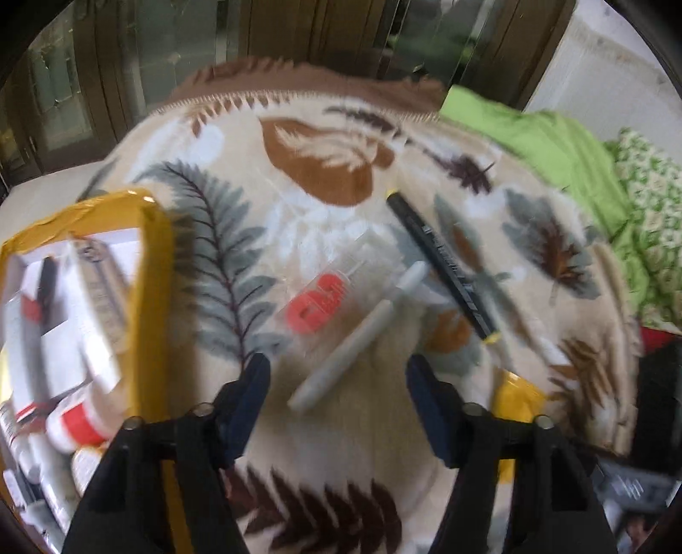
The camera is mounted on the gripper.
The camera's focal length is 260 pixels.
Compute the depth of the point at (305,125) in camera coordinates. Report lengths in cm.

24.7 cm, roughly.

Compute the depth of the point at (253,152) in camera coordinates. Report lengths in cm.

21.1 cm, roughly.

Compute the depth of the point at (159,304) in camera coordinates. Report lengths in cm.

12.3 cm, roughly.

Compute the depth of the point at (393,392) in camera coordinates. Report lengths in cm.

15.1 cm, roughly.

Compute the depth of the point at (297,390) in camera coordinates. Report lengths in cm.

14.0 cm, roughly.

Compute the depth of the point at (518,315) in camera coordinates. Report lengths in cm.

18.7 cm, roughly.

